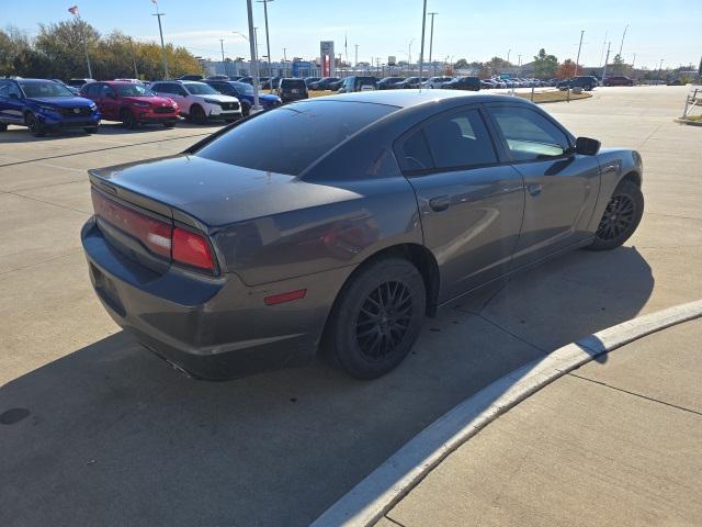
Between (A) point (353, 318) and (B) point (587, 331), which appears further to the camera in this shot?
(B) point (587, 331)

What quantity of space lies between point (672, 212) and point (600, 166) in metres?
2.98

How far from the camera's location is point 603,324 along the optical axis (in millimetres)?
3729

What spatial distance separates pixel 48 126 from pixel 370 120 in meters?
15.3

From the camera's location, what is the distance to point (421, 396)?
2936 millimetres

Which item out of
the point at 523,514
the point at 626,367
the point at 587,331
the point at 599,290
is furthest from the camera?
the point at 599,290

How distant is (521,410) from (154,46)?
7418 cm

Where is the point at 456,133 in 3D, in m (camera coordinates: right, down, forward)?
(0.69, -0.85, 3.42)

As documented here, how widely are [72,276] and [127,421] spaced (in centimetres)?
241

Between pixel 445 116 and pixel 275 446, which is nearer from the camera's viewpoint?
pixel 275 446

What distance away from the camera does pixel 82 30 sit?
187ft

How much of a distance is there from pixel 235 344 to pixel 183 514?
0.73 meters

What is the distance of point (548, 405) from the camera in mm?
2717

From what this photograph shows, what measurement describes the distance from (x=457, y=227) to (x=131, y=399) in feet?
7.05

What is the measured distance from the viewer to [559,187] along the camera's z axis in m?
4.02

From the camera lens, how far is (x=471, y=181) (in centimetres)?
331

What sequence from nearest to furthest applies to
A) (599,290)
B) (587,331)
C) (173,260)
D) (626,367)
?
(173,260) < (626,367) < (587,331) < (599,290)

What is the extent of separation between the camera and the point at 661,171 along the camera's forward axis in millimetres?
9570

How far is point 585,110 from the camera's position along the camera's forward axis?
2483cm

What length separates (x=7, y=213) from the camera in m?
6.80

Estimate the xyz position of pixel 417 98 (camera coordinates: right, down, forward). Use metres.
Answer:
(0.44, -1.10, 3.49)

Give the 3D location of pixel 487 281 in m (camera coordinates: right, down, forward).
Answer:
(0.96, 0.13, 3.68)

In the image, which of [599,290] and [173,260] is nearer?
[173,260]
